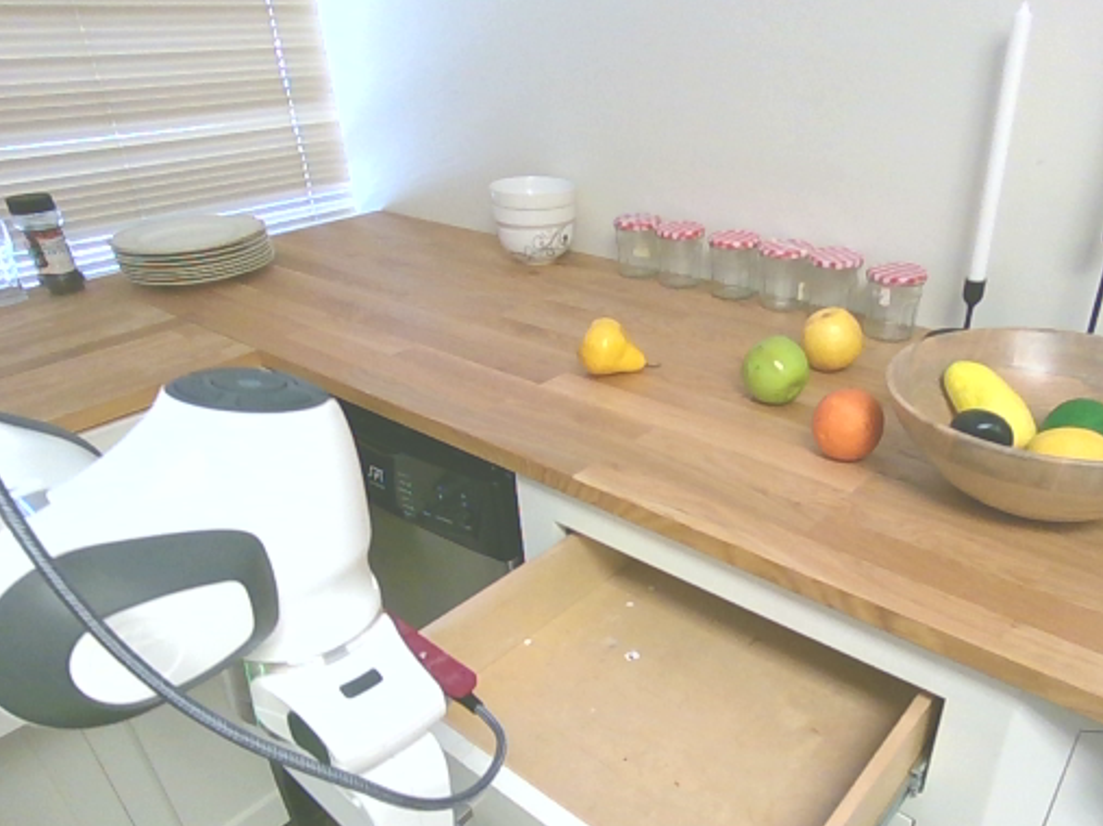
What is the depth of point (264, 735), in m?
0.51
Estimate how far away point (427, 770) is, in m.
0.43
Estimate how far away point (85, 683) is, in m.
0.33
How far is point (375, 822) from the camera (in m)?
0.41
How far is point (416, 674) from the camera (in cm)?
43.7
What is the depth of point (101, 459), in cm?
34.7
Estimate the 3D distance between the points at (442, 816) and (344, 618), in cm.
11.7
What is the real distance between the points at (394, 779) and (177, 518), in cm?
16.3
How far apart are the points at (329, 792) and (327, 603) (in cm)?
12.0
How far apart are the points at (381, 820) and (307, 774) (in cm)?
8.9
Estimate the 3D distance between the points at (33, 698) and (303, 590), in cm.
11.1
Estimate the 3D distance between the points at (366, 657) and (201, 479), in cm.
12.8
